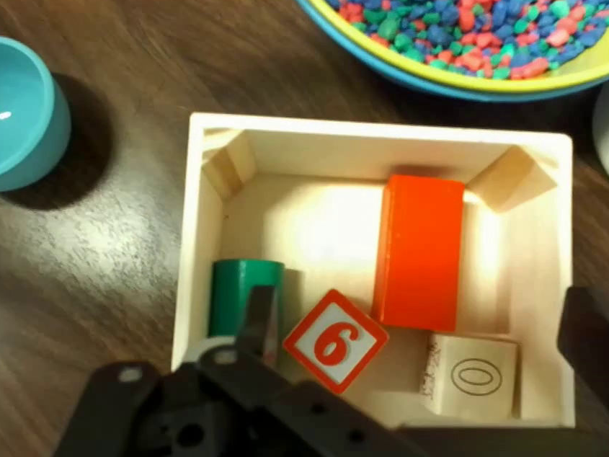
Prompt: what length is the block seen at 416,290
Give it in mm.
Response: Roughly 59 millimetres.

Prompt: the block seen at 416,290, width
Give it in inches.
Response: Roughly 1.2 inches.

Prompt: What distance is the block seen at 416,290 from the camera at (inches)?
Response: Roughly 8.1 inches.

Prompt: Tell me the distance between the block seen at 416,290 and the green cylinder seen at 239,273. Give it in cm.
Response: Roughly 6.8 centimetres.

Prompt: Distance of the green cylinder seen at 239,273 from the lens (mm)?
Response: Roughly 201 millimetres.

